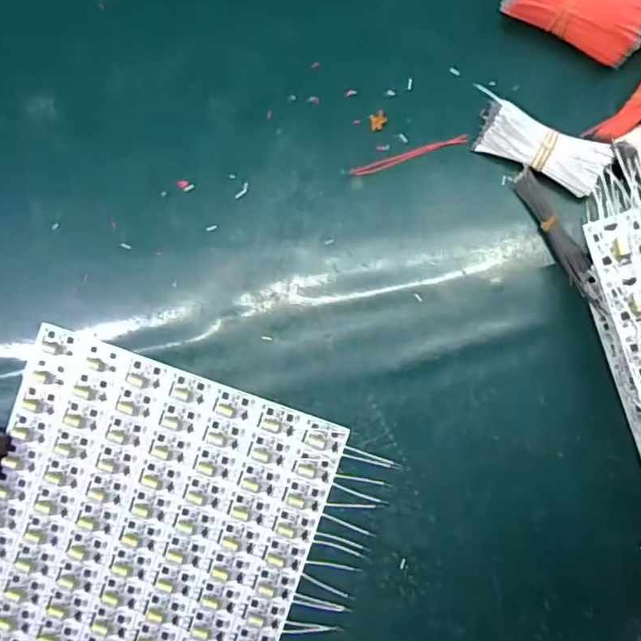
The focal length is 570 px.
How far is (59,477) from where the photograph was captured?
1.433 ft

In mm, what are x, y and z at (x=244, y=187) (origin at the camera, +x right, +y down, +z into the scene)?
(-55, -98, 438)

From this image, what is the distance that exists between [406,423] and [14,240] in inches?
12.89

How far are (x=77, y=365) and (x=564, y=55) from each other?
0.42 m

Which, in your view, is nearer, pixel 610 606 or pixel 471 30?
pixel 610 606

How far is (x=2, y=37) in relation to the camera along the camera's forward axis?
18.46 inches

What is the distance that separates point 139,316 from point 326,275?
0.468 feet

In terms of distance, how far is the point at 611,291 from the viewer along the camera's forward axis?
328 mm

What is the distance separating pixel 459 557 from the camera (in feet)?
1.27

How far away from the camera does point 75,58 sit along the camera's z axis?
1.509 feet

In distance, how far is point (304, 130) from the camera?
1.425 feet

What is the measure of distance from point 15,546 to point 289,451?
0.22 meters

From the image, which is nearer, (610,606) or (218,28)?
(610,606)

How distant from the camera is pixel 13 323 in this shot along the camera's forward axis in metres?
0.45

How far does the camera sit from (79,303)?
0.44 m

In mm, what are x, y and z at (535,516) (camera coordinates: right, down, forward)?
(152, 138, 383)

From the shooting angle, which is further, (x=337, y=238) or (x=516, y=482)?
(x=337, y=238)

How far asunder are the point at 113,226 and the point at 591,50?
364mm

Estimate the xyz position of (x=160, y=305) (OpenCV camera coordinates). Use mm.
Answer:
(-117, -10, 439)

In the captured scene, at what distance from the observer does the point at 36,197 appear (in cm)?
46.2

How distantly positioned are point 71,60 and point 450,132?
0.29m
